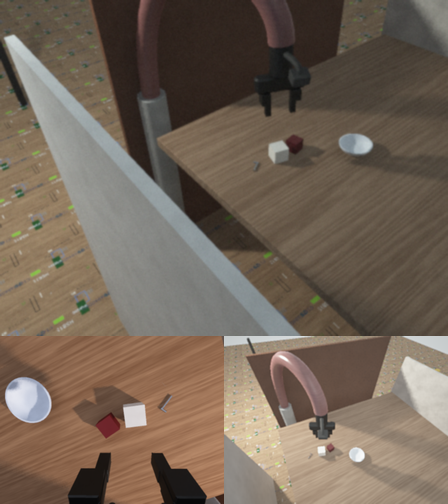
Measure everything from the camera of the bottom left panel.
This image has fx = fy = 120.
Describe the move, relative to the hand, that would put the fingertips at the bowl at pixel 28,400. A rough figure will do. Don't use digits.
Answer:
left by twenty centimetres; up by five centimetres; forward by eleven centimetres
Gripper aimed at the cube at pixel 135,415, within 2 centimetres?
Answer:
nope
From the tips of the fingers, how far forward along the approach axis is the cube at pixel 135,415? A rough figure will do. Don't use digits.
Answer:
eight centimetres
Estimate the left/right move needed to align the gripper with the hex key at pixel 165,403. A rough figure will do. Don't use digits.
Answer:
right by eight centimetres
Specify the displacement of the fingertips to the block at pixel 108,425, resolved along the gripper's left-right, up-down and forward-back axes. A rough figure will do. Don't use digits.
Answer:
left by four centimetres; up by one centimetre; forward by eight centimetres
Would the jaws have to travel up or down in the wrist-cam image to be aimed directly at the hex key at pixel 165,403?
Answer:
up
